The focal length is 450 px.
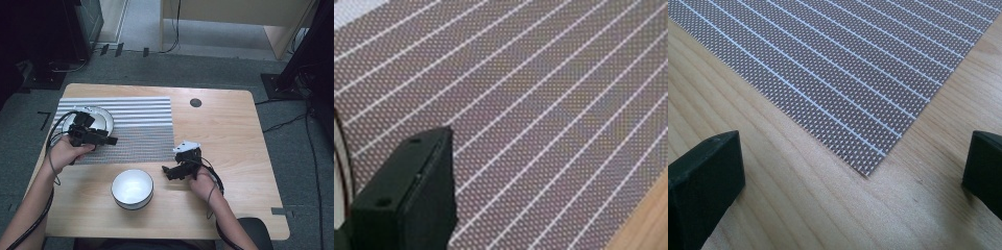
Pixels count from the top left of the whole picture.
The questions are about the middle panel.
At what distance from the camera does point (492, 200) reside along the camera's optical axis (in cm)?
19.1

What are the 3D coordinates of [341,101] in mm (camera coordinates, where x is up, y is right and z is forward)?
(10, -65, 188)

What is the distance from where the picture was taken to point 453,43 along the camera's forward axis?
216 millimetres

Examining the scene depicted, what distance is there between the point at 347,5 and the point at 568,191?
0.430ft

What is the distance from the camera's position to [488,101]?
0.685ft

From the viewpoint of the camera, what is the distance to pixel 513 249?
0.185 metres

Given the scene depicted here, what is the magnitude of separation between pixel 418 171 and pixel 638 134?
16.9cm

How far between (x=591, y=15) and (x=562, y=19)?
2.0cm

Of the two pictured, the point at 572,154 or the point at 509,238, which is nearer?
the point at 509,238

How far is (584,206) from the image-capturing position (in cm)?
20.3

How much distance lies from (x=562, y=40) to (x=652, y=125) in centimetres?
6.7

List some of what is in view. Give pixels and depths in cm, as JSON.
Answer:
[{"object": "mat", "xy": [646, 66], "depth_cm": 25.0}]

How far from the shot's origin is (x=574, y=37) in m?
0.241

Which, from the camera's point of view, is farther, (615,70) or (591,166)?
(615,70)

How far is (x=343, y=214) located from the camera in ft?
0.458

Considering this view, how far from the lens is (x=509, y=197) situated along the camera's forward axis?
19.3cm

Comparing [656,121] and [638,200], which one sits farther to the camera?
[656,121]

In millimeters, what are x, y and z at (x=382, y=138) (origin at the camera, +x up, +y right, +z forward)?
(-6, -48, 187)
